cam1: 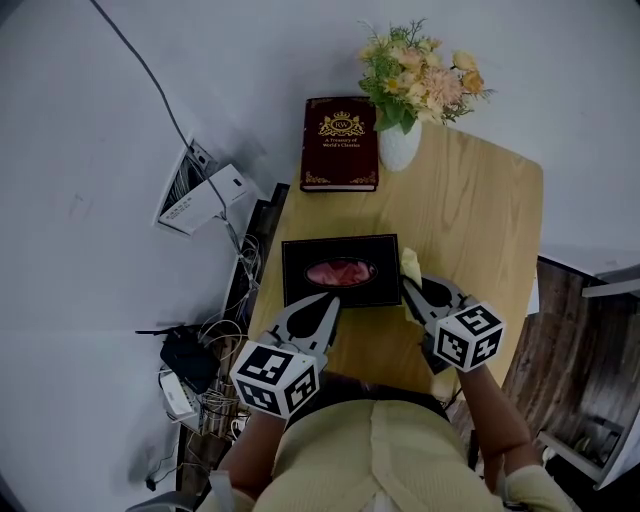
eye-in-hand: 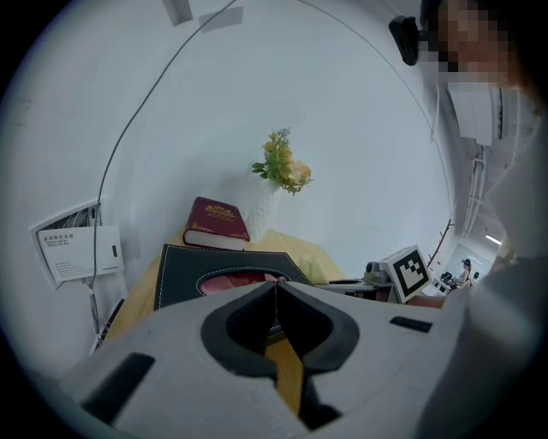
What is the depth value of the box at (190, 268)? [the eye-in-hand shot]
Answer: Roughly 0.121m
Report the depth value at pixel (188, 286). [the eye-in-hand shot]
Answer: Roughly 0.102m
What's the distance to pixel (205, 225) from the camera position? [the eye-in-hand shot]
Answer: Roughly 0.296m
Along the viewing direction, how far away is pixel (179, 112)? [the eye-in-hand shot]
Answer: Roughly 0.330m
